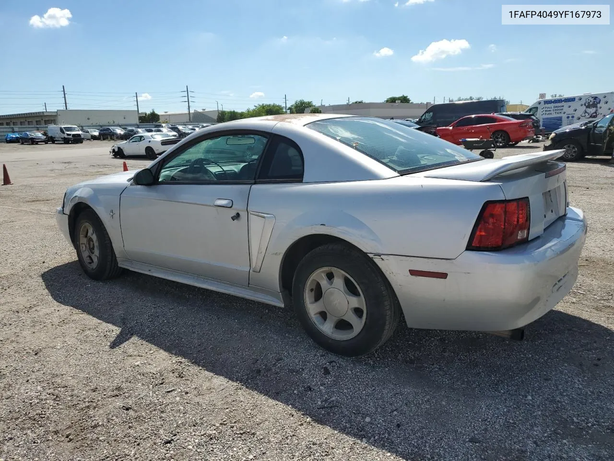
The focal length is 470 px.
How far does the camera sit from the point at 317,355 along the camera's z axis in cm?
309

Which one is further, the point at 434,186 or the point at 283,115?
the point at 283,115

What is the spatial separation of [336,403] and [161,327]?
1.63 metres

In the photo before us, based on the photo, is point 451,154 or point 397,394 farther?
point 451,154

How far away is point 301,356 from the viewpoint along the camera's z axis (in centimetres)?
309

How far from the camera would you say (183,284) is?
450 cm

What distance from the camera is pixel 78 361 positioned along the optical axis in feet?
10.2

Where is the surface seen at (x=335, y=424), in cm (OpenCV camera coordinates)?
(14, 100, 240)

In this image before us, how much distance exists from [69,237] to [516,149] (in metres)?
19.2

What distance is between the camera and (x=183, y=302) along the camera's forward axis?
4043 millimetres

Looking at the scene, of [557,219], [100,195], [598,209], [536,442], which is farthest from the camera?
[598,209]

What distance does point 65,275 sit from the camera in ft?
16.0

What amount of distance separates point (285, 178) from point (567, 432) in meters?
2.15

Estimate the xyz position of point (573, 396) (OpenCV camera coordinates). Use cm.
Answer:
(145, 90, 254)

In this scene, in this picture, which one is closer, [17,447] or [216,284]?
[17,447]

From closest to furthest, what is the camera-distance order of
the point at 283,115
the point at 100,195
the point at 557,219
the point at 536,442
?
the point at 536,442
the point at 557,219
the point at 283,115
the point at 100,195

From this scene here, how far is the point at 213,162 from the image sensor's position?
3.70 meters

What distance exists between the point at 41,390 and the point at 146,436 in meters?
0.89

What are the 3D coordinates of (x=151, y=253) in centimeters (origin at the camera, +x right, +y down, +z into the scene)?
(-133, 19, 400)

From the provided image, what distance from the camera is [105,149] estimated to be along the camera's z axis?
3734 centimetres

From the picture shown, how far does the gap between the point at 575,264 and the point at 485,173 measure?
3.26 ft

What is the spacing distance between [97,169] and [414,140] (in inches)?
696

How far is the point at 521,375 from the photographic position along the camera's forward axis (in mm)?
2777
